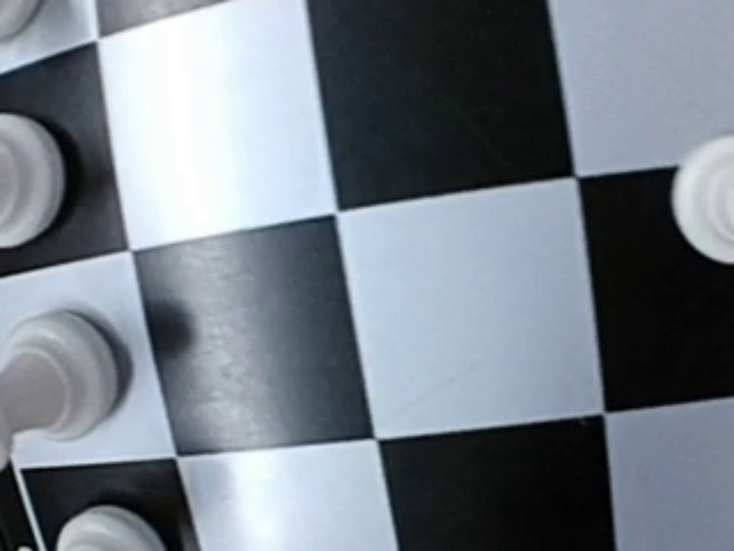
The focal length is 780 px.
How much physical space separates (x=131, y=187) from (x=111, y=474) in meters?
0.045

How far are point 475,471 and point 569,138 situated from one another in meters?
0.047

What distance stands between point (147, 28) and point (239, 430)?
0.059 meters

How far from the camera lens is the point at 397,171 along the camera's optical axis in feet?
0.331

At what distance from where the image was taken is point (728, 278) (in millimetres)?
94

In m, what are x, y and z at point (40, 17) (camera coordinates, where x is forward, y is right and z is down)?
(0.109, -0.050, -0.040)

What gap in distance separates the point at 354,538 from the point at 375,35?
70 mm

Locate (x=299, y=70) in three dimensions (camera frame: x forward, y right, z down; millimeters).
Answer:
(102, -9, -27)

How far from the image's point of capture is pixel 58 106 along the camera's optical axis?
11.0cm

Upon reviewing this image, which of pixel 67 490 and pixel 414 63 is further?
pixel 67 490

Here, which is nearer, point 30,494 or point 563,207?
point 563,207

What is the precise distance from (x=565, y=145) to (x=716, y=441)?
0.147 ft

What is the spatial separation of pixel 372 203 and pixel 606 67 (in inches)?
1.38

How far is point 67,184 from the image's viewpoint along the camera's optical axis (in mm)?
111

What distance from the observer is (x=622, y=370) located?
0.098 metres

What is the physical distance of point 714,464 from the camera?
9.7 cm

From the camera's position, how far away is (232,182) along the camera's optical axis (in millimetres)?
106

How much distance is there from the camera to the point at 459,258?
0.101 metres

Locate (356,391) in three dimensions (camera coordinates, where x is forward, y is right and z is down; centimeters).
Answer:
(10.6, -0.1, 1.6)

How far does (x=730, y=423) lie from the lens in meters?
0.096
